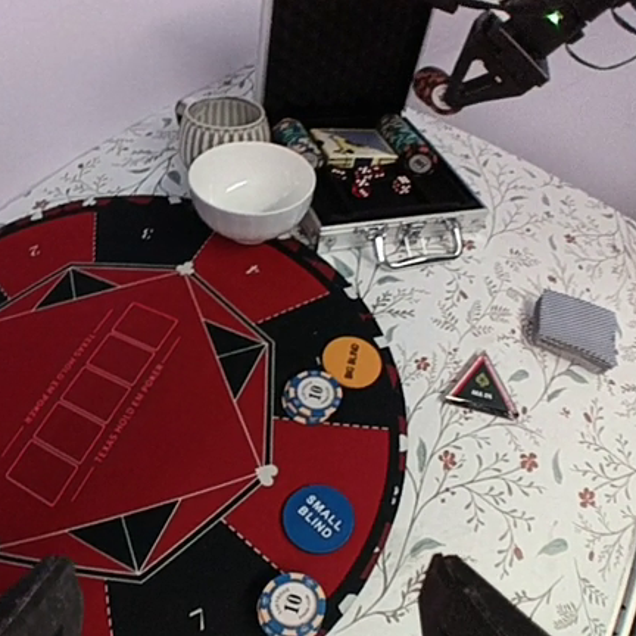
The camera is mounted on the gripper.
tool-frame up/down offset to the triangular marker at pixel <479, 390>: Down 12.3 centimetres.
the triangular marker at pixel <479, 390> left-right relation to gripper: Right.
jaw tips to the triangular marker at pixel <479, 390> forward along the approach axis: 26.6 centimetres.
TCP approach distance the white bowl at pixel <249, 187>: 43.3 centimetres.
